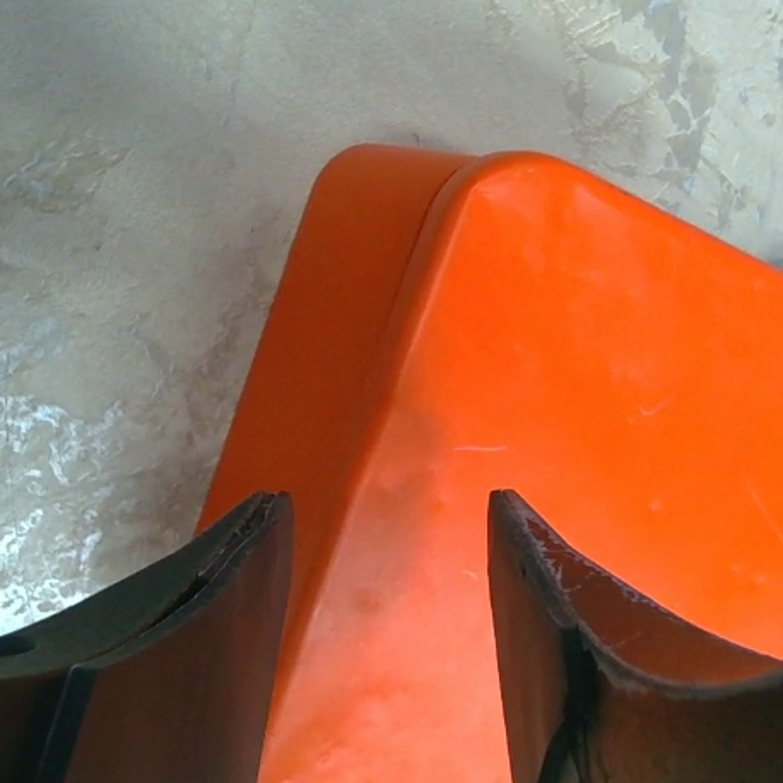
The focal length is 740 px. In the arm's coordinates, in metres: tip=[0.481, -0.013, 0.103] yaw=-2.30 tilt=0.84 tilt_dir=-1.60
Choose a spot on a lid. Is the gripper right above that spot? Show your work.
Lid: at (647, 409)
Spot straight below the gripper: (344, 479)
Gap right in the picture ≈ 0.075 m
Gap up in the picture ≈ 0.004 m
Picture right, in the arm's axes = (cos(yaw), sin(yaw)) = (cos(-2.30), sin(-2.30)) = (-0.666, -0.746)
Picture up, in the arm's axes = (-sin(yaw), cos(yaw)) = (0.746, -0.666)
Move = gap right × picture right + gap up × picture up = 0.075 × (-0.666, -0.746) + 0.004 × (0.746, -0.666) = (-0.047, -0.059) m
Goal = tip + move = (0.481, -0.013) + (-0.047, -0.059) = (0.434, -0.072) m
Distance to move = √((-0.047)² + (-0.059)²) = 0.075 m
Lined up (within 0.02 m)? 0.075 ≥ 0.02, so no
